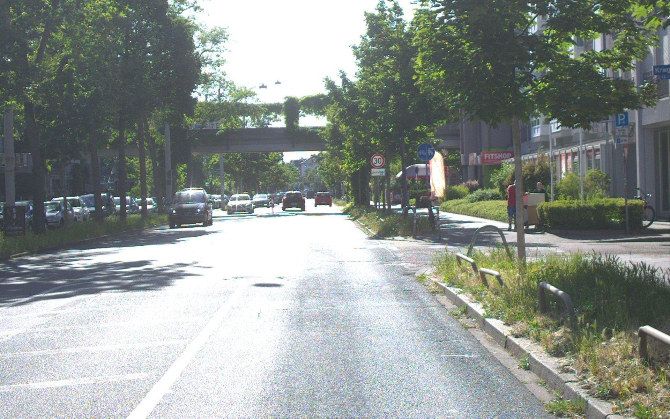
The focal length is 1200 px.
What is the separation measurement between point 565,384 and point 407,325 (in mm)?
4557

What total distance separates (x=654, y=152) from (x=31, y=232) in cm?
2112

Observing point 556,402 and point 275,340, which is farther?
point 275,340

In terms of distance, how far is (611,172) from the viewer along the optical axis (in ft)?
148

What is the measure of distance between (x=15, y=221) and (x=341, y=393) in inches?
1111

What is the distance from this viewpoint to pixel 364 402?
29.2 feet

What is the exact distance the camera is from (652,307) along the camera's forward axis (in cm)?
1037

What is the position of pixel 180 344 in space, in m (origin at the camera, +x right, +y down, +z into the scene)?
(-1.50, 1.37, 11.80)

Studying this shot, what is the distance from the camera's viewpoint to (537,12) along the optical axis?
15.0 metres

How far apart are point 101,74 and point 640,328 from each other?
4213 cm

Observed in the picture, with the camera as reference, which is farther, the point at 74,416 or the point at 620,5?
the point at 620,5

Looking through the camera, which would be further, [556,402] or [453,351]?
[453,351]

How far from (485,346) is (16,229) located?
86.2 ft

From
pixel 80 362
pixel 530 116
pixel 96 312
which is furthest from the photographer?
pixel 530 116

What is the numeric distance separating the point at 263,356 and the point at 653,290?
387 cm

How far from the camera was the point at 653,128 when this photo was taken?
4145cm

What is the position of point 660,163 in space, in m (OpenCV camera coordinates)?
(11.32, -1.42, 41.25)

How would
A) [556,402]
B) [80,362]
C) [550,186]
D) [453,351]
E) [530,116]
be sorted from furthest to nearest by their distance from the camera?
[550,186], [530,116], [453,351], [80,362], [556,402]

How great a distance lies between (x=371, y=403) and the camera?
8.77 metres

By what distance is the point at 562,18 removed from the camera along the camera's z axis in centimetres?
1646

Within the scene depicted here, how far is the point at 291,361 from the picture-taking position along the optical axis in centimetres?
1088

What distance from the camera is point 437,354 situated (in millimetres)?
11208

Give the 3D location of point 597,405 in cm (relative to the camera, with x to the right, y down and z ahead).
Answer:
(180, 135, 813)
